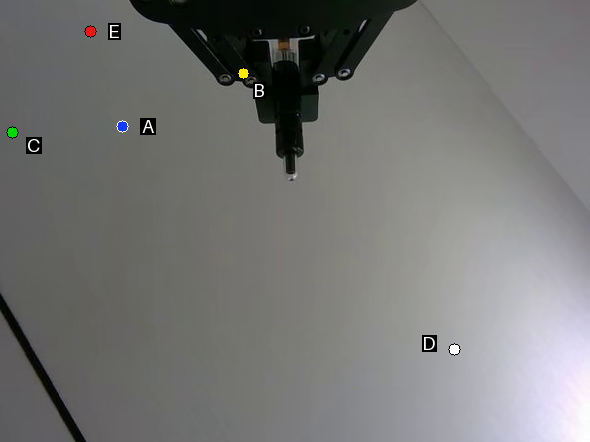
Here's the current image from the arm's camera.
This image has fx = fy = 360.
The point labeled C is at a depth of 10.3 inches.
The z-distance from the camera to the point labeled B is 5.5 inches.
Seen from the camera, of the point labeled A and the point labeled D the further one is the point labeled D.
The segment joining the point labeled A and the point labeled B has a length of 8.5 inches.
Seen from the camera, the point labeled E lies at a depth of 13.4 inches.
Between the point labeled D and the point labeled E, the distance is 19.1 inches.
